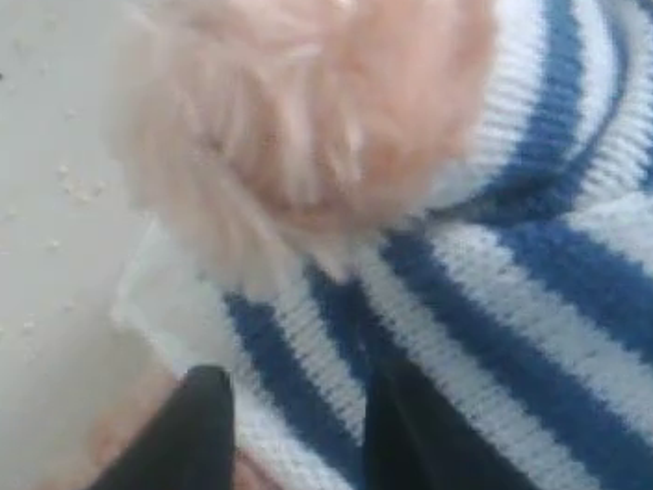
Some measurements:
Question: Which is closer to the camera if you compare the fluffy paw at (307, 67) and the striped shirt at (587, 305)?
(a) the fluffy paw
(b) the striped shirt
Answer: a

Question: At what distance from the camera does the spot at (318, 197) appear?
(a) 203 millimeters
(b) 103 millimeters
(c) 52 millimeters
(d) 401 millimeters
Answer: b

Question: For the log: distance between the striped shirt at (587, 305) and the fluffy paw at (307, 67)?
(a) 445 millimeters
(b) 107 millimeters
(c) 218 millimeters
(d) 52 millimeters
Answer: d

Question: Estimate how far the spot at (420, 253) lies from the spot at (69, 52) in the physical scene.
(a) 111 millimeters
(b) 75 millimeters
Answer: a

